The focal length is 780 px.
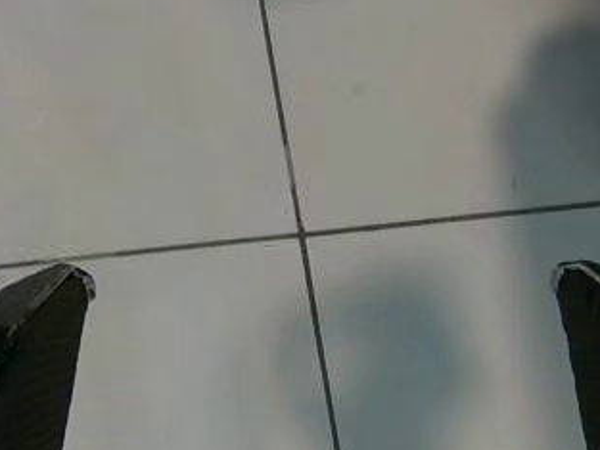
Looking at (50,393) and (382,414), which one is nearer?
(50,393)

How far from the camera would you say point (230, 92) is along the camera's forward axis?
47.8 centimetres

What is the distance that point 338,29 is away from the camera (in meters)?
0.45

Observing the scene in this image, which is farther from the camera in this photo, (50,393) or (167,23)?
(167,23)

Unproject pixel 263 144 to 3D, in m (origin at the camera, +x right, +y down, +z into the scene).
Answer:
(-0.022, -0.049, 0.480)

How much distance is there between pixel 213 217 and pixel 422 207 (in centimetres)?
13.2

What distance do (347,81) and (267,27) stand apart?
0.06 metres

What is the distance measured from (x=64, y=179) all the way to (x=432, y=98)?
25.0 cm

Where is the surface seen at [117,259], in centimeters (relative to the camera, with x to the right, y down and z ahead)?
(-12.3, 2.3, 52.7)

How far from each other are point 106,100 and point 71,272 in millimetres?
416

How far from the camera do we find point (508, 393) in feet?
1.55

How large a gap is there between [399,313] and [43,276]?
0.39 m

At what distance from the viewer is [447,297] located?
47.2 centimetres

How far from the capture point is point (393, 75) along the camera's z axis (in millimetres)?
448

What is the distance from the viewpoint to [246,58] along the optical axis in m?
0.47

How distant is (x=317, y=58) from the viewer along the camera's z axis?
458 millimetres

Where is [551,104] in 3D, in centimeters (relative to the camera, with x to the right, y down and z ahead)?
(13.5, -6.5, 42.7)

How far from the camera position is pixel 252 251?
0.50 metres

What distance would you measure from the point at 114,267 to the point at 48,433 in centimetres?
44.6

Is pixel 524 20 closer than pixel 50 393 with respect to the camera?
No

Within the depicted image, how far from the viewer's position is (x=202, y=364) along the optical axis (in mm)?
529
